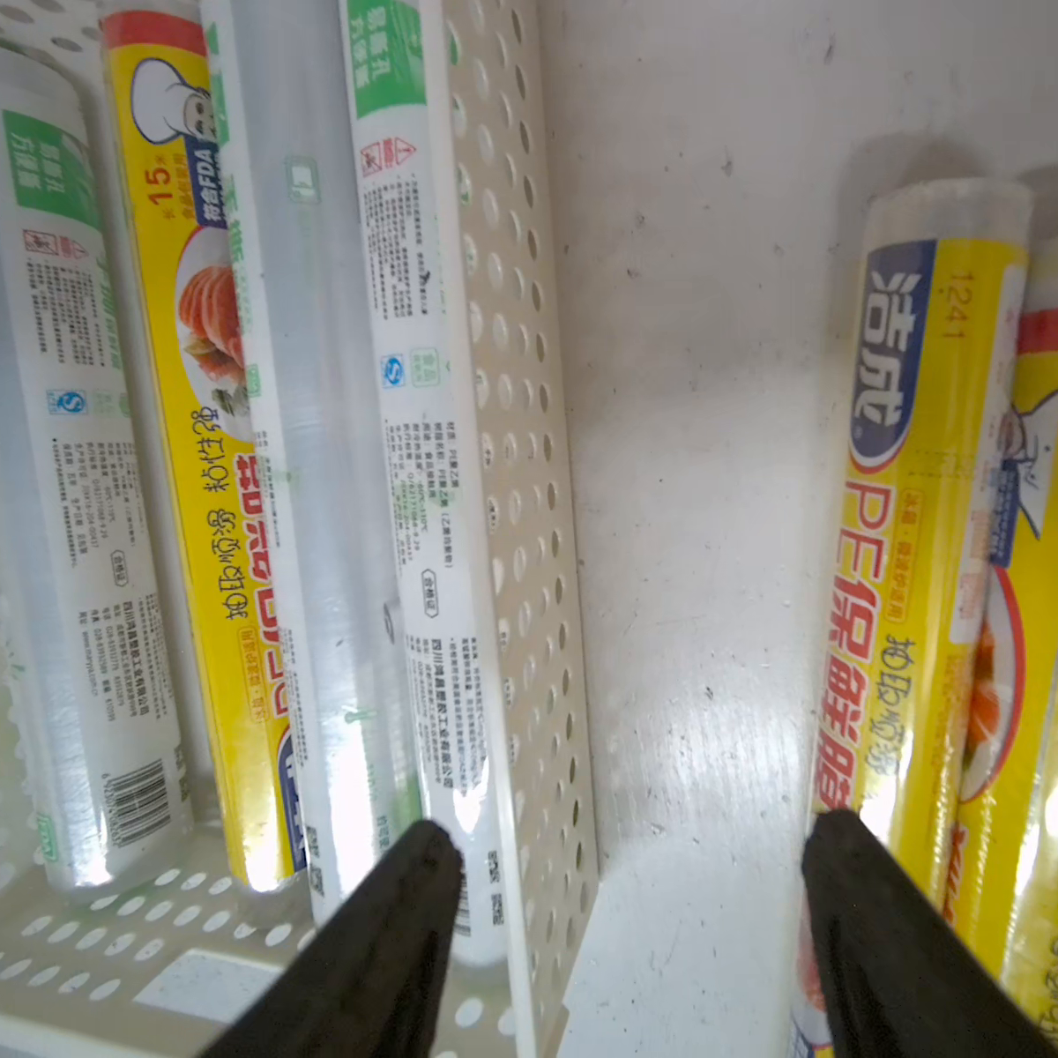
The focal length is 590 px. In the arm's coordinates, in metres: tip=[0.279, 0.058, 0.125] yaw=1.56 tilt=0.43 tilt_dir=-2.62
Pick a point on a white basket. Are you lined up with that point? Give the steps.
White basket: pixel (28, 972)
Where the gripper would land: (689, 642)
Gap right in the picture ≈ -0.239 m
Gap up in the picture ≈ -0.121 m
Picture right, in the arm's axes = (cos(yaw), sin(yaw)) = (cos(1.56), sin(1.56)) = (0.011, 1.000)
Picture up, in the arm's axes = (-sin(yaw), cos(yaw)) = (-1.000, 0.011)
Move = gap right * picture right + gap up * picture up = -0.239 * (0.011, 1.000) + (-0.121) * (-1.000, 0.011) = (0.118, -0.240) m
Goal = tip + move = (0.279, 0.058) + (0.118, -0.240) = (0.397, -0.182) m
Distance to move = sqrt(0.118^2 + (-0.240)^2) = 0.267 m
Lined up (within 0.02 m)? 0.267 >= 0.02, so no
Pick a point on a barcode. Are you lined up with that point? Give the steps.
Barcode: pixel (140, 809)
Where the gripper would land: (689, 642)
Gap right in the picture ≈ -0.229 m
Gap up in the picture ≈ -0.080 m
Picture right, in the arm's axes = (cos(yaw), sin(yaw)) = (cos(1.56), sin(1.56)) = (0.011, 1.000)
Picture up, in the arm's axes = (-sin(yaw), cos(yaw)) = (-1.000, 0.011)
Move = gap right * picture right + gap up * picture up = -0.229 * (0.011, 1.000) + (-0.080) * (-1.000, 0.011) = (0.077, -0.230) m
Goal = tip + move = (0.279, 0.058) + (0.077, -0.230) = (0.356, -0.172) m
Distance to move = sqrt(0.077^2 + (-0.230)^2) = 0.243 m
Lined up (within 0.02 m)? 0.243 >= 0.02, so no
